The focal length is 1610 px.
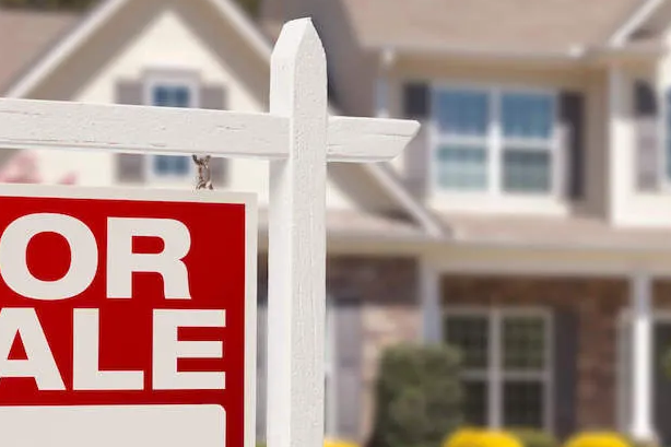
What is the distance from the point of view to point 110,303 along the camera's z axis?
12.1 ft

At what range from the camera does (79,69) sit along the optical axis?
73.7 feet

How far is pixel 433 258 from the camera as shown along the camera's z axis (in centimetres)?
2252

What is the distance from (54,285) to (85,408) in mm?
283

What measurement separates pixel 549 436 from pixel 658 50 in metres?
5.83

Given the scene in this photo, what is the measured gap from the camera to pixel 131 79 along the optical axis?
73.9 ft

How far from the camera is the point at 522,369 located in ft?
79.1

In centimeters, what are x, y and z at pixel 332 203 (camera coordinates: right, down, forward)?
(-4, -28, 2261)

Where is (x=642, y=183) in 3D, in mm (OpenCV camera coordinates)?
(4484, -594, 23296)

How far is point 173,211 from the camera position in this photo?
12.2 ft

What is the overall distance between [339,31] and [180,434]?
21.7 m

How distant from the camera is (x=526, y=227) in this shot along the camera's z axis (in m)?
23.2

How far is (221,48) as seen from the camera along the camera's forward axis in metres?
22.7

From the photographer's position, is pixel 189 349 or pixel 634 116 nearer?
pixel 189 349

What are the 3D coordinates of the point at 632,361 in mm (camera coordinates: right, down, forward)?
(4466, 2075, 23958)

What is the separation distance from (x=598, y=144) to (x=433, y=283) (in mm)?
3630

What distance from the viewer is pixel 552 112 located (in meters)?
24.0

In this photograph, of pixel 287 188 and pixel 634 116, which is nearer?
pixel 287 188

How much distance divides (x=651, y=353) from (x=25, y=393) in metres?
22.2

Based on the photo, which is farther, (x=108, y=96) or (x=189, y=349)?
(x=108, y=96)

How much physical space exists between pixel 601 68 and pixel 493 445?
21.7 ft
